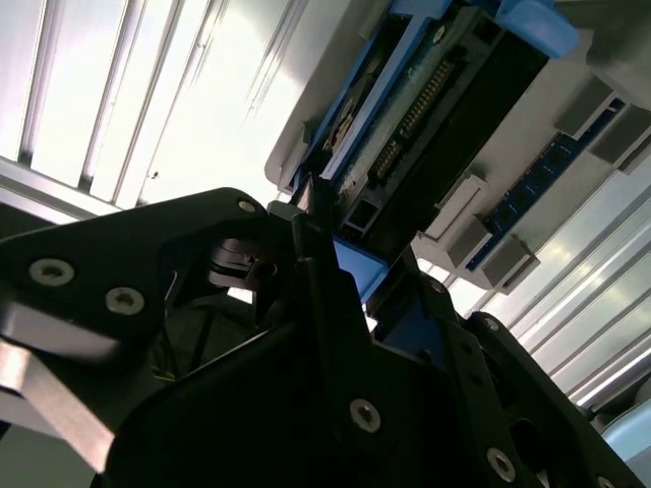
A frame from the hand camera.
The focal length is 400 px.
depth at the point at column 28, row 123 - 26.0 cm.
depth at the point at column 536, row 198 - 25.6 cm.
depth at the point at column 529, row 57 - 10.2 cm.
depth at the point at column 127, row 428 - 5.7 cm.
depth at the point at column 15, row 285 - 6.3 cm.
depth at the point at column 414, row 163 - 11.8 cm.
